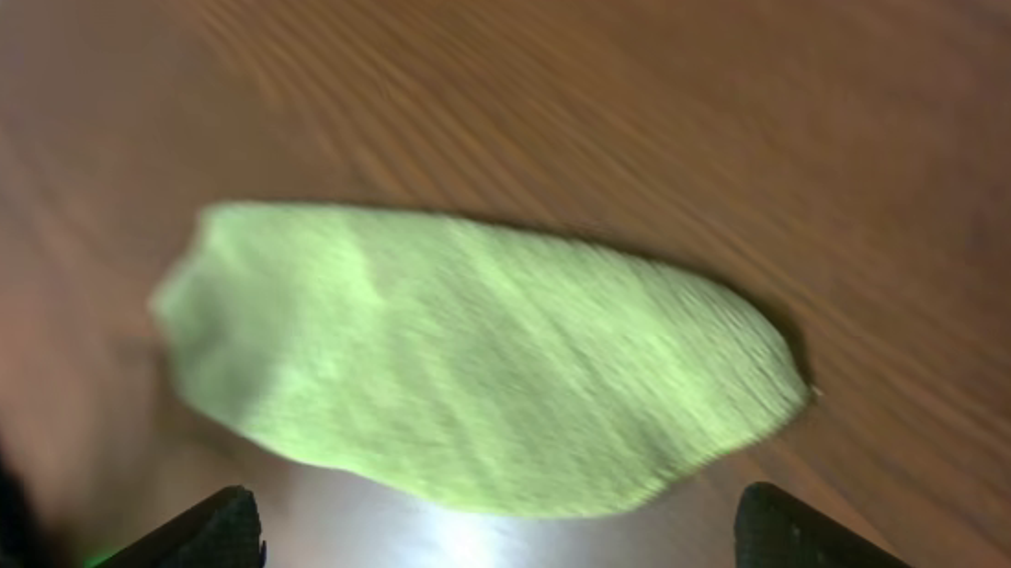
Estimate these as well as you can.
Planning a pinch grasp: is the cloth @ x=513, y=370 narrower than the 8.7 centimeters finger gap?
no
